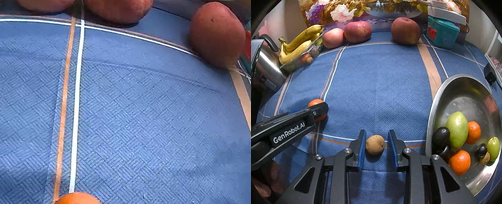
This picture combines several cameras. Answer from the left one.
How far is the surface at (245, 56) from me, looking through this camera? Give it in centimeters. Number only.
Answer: 31.2
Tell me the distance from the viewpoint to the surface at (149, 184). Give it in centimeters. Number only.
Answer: 15.1
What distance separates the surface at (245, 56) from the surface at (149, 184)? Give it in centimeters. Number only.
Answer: 27.5
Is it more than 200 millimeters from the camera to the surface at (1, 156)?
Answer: no
